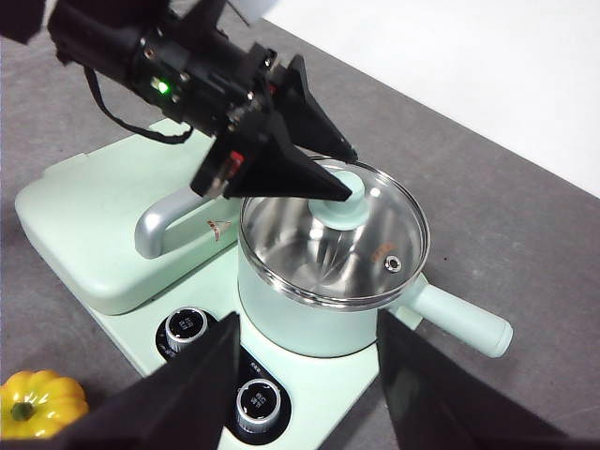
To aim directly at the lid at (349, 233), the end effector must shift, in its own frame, down.
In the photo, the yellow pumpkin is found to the left of the gripper.
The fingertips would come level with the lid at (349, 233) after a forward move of 8.0 inches.
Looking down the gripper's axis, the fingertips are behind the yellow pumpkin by 5.6 inches.
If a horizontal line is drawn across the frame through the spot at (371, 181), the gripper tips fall below it.
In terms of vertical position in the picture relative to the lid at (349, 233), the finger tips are further down.
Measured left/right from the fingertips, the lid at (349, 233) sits 1.3 inches to the right.
